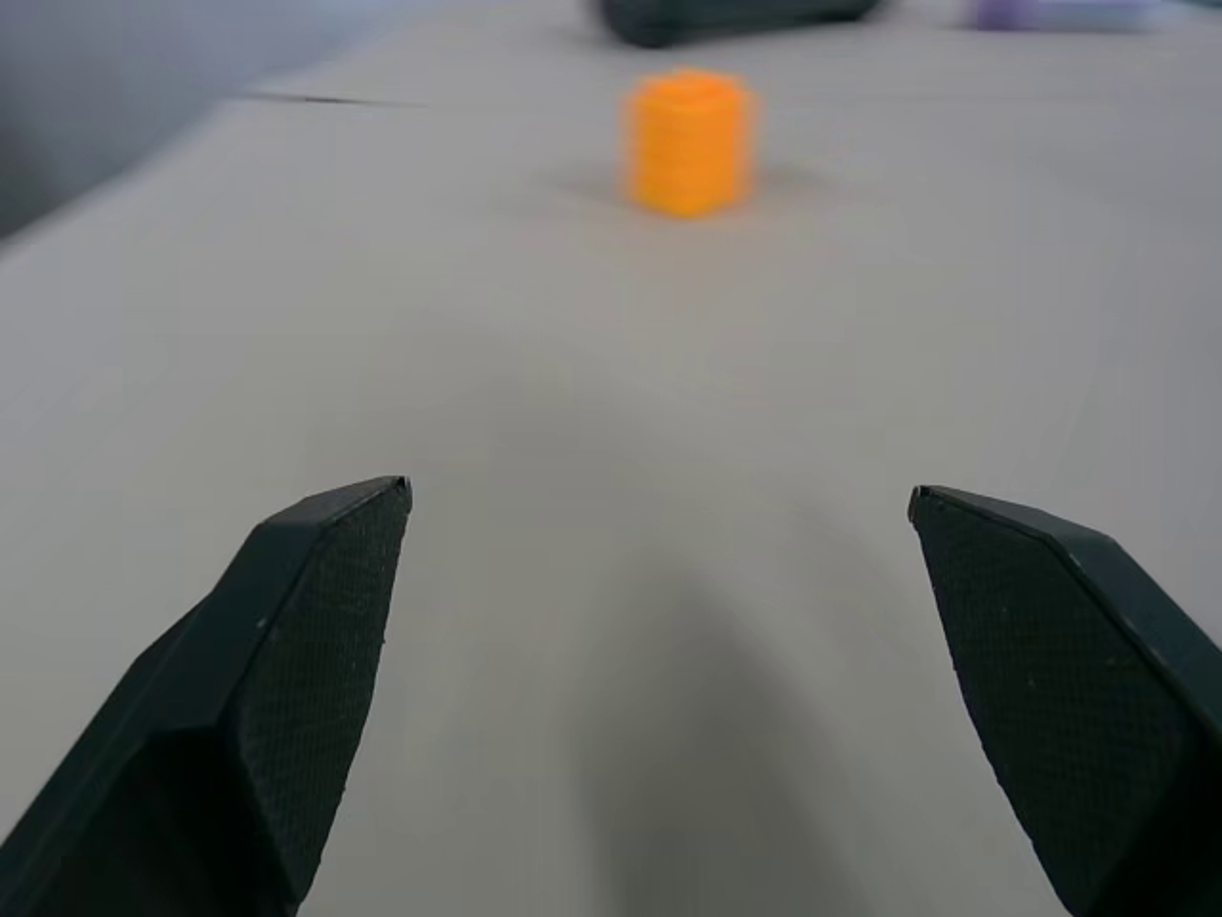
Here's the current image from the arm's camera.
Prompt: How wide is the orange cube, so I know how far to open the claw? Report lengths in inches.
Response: 1.8

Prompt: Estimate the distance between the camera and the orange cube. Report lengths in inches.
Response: 10.3

